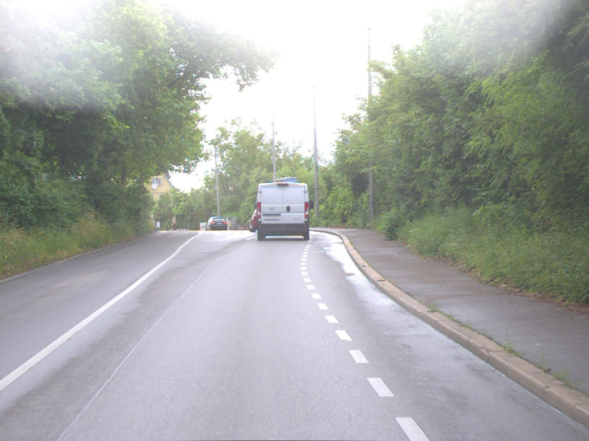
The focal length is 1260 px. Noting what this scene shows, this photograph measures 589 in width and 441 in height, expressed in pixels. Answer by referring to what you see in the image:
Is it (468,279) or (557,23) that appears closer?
(557,23)

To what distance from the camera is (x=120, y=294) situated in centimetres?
2107

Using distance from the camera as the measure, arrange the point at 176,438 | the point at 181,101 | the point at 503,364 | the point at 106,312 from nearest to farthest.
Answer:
the point at 176,438 → the point at 503,364 → the point at 106,312 → the point at 181,101

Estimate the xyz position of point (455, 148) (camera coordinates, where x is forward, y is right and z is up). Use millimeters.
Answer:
(29250, 3732, 1660)

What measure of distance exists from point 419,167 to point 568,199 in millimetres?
20329

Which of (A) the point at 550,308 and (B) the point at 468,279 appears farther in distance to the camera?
(B) the point at 468,279

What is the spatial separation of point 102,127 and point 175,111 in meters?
15.9

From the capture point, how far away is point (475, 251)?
84.4 feet

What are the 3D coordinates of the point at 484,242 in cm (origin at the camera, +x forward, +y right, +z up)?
(2499, 374, -43)

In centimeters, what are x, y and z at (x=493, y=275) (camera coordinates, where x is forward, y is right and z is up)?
(2228, 351, -97)

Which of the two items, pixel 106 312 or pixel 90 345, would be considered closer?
pixel 90 345

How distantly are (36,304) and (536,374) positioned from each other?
38.0ft

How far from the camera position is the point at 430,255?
98.9 ft

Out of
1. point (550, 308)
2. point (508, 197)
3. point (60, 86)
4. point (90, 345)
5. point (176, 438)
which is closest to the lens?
point (176, 438)

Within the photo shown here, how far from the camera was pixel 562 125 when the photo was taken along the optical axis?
60.3 feet

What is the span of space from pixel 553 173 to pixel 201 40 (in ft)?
151

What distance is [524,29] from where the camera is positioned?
14944 millimetres

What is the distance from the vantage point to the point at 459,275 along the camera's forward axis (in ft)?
76.8

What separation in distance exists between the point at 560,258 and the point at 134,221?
42.7m

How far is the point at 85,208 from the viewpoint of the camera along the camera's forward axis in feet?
145

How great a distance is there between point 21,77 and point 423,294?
14.6 m

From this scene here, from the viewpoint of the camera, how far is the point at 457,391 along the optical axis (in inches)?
410

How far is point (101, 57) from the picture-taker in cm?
4252
